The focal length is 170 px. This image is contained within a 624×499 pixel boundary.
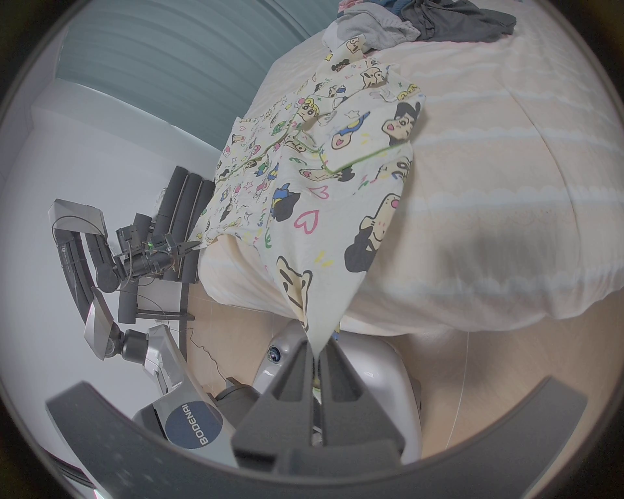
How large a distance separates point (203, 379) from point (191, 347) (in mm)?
385

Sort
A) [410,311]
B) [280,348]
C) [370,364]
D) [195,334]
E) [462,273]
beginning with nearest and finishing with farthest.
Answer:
1. [462,273]
2. [410,311]
3. [370,364]
4. [280,348]
5. [195,334]

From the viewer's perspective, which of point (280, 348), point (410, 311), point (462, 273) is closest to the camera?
point (462, 273)

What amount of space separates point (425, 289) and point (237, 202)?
1.103 feet

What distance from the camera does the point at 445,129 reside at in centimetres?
12.9

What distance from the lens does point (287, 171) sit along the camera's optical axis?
16.4 centimetres

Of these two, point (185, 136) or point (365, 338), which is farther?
point (185, 136)

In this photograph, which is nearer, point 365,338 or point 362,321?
point 362,321

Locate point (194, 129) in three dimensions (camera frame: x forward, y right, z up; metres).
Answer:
(1.434, -1.344, 1.384)

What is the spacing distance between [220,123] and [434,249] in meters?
2.244

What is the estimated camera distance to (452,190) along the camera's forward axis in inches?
4.75

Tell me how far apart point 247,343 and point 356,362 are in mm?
816

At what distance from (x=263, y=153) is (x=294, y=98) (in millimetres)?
195

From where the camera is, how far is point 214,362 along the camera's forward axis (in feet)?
3.558

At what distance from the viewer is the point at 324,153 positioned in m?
0.173

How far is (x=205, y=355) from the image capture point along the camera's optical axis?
117.6 cm

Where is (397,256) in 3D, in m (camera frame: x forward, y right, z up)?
(0.141, 0.078, -0.006)

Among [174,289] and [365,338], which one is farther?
[174,289]

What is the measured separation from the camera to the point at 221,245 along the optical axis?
32.8 centimetres

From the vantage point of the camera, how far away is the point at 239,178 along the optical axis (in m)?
0.366

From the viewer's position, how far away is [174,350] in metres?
0.264

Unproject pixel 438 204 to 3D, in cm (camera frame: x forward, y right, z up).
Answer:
(12.7, 11.4, 4.1)

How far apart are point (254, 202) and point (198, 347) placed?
5.745ft
